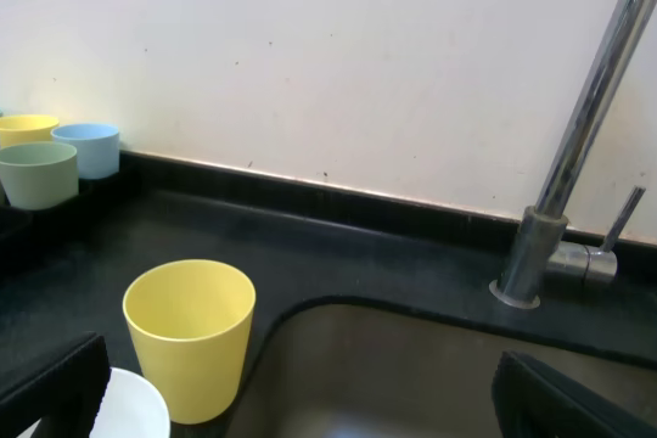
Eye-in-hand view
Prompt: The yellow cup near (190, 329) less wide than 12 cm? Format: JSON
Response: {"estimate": true}

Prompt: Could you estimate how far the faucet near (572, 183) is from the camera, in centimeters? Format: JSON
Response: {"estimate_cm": 34.6}

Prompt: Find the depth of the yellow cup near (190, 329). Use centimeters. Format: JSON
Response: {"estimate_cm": 27.7}

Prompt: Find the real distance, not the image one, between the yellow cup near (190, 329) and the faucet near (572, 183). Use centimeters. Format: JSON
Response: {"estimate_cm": 34.0}

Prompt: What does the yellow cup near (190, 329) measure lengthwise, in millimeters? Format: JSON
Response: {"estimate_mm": 101}

